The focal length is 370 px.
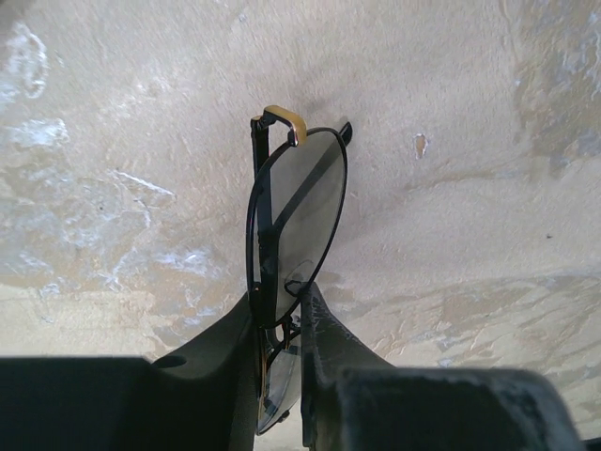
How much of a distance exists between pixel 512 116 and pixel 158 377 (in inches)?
5.27

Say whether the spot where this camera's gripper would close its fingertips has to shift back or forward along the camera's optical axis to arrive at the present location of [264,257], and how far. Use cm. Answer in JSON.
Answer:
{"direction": "back", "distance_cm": 2.2}

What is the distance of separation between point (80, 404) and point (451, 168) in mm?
134

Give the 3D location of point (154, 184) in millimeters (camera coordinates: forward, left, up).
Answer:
(139, 57, 17)

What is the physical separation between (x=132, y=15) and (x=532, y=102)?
131mm

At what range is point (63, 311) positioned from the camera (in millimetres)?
176

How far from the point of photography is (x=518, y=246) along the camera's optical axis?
0.16 m

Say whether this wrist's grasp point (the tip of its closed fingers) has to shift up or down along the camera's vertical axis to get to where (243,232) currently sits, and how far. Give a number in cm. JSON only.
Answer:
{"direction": "up", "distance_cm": 2.3}

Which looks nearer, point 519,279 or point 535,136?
point 535,136

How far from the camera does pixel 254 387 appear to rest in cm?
9.5

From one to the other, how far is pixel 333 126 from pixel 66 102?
91 millimetres

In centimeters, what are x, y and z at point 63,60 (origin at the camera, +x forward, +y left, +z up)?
(11.5, 7.7, 5.3)

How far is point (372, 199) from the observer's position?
143 mm

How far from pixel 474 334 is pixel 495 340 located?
0.01 meters

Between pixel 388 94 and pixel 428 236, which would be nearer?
pixel 388 94

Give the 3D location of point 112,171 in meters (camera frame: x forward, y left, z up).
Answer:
(0.136, 0.072, 0.021)

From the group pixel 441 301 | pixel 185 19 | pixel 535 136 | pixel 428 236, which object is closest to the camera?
pixel 185 19

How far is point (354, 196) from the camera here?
0.467 ft

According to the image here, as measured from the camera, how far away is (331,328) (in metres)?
0.10

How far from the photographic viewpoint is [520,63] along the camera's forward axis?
0.379ft

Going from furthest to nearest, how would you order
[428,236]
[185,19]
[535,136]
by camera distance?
[428,236]
[535,136]
[185,19]

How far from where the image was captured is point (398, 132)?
12.8 centimetres

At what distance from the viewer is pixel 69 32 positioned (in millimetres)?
110

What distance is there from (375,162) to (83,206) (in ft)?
0.38

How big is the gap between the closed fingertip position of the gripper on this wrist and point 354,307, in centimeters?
4.4

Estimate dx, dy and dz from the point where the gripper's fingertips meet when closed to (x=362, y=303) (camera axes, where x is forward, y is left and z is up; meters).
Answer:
(0.026, -0.036, -0.010)

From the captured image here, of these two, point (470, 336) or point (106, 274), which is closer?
point (106, 274)
